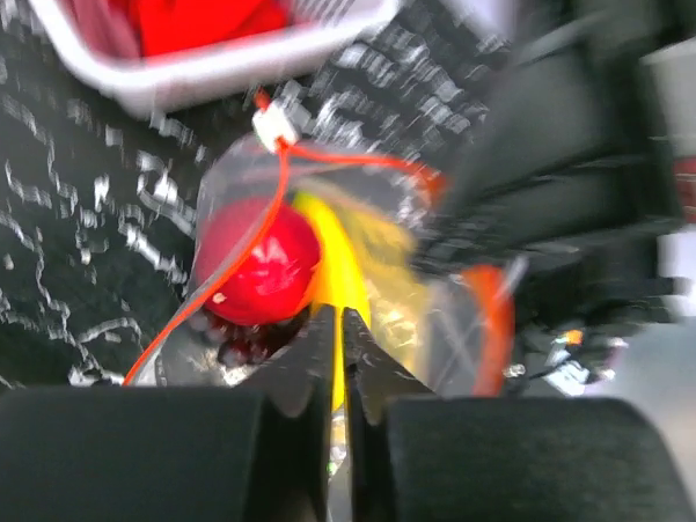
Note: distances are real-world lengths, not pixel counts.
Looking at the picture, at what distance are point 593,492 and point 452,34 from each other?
598 millimetres

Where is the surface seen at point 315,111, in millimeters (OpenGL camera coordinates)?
(-32, 147, -445)

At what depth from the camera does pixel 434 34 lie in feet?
1.744

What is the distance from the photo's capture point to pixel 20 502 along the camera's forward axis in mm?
30

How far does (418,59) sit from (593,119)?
1.403 feet

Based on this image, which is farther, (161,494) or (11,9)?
(11,9)

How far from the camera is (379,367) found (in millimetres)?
94

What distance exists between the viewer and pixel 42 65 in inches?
14.32

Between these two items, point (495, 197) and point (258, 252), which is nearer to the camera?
point (495, 197)

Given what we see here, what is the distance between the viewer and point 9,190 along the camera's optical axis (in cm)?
33.2

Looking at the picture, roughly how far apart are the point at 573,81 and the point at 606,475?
0.409 feet

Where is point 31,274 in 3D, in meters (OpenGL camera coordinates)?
(-0.229, -0.010, -0.323)

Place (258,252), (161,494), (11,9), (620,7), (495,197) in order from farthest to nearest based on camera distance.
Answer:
(11,9) > (258,252) > (495,197) > (620,7) > (161,494)

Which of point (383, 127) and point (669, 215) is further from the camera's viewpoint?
point (383, 127)

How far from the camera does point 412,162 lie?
470 millimetres

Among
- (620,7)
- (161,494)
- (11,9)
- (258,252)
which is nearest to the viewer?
(161,494)

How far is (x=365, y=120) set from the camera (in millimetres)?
463

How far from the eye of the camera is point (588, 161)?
134mm

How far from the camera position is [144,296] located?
0.346 m

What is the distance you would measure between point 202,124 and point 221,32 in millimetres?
80

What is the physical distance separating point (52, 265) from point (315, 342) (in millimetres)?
302

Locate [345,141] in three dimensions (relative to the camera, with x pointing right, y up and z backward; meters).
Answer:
(-0.002, 0.118, -0.448)

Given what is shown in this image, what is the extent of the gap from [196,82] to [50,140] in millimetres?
126
